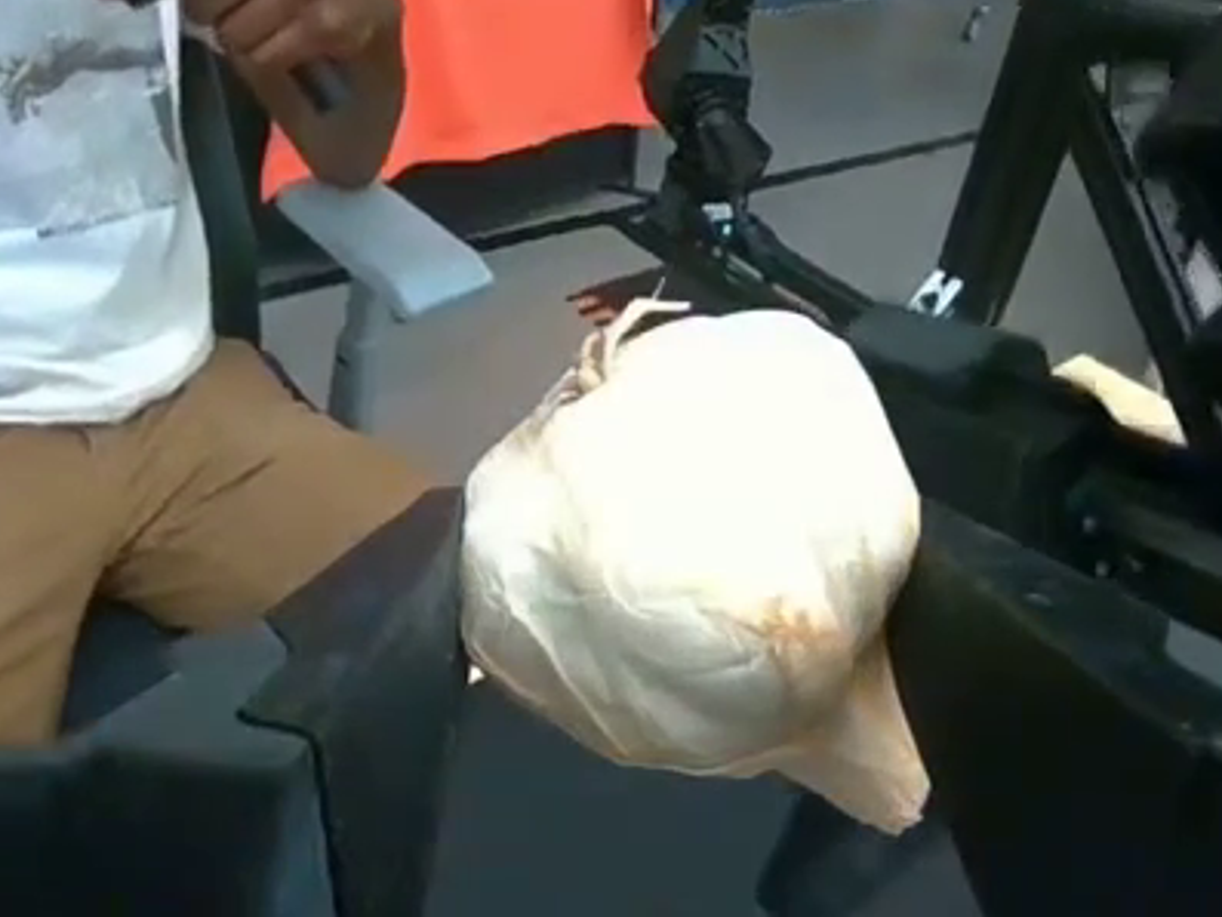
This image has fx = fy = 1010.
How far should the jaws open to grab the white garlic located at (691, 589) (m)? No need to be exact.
0.04m.

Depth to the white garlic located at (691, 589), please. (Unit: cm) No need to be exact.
9cm.

